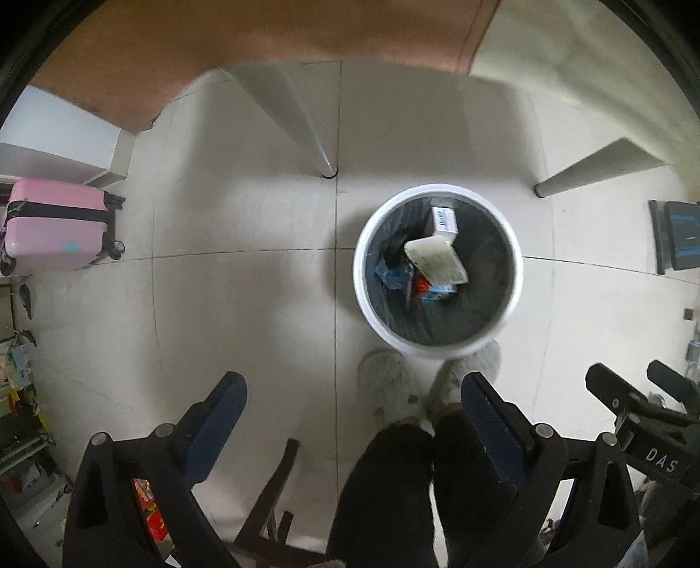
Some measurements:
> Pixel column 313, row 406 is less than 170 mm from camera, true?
nope
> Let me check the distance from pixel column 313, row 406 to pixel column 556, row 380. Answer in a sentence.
The estimated distance from pixel column 556, row 380 to pixel column 313, row 406 is 420 mm.
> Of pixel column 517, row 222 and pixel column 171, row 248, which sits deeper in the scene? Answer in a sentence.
In terms of distance to the camera, between pixel column 517, row 222 and pixel column 171, row 248 the larger belongs to pixel column 171, row 248.
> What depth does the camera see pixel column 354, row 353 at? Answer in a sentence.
The estimated depth of pixel column 354, row 353 from the camera is 380 mm.
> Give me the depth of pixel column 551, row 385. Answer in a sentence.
Pixel column 551, row 385 sits 356 mm from the camera.
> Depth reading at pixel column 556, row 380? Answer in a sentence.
The distance between the lens and pixel column 556, row 380 is 354 mm.
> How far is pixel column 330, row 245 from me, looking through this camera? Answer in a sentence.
The estimated depth of pixel column 330, row 245 from the camera is 363 mm.
